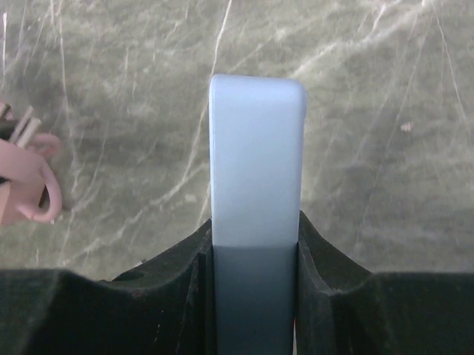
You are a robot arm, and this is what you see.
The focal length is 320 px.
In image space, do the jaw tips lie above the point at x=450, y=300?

yep

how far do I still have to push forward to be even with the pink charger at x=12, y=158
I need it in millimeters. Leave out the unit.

19

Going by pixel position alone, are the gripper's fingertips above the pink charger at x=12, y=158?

nope

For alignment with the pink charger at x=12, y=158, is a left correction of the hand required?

yep

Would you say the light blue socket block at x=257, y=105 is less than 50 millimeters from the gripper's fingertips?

nope

